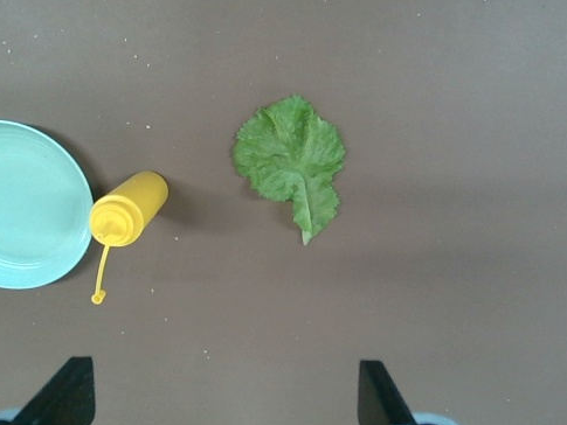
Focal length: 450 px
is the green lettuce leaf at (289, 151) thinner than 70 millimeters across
No.
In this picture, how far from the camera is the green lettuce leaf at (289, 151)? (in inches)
Approx. 20.3 inches.
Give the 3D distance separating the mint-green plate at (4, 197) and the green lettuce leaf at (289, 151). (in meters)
Approx. 0.337 meters.
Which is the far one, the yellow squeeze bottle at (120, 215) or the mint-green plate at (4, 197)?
The mint-green plate.
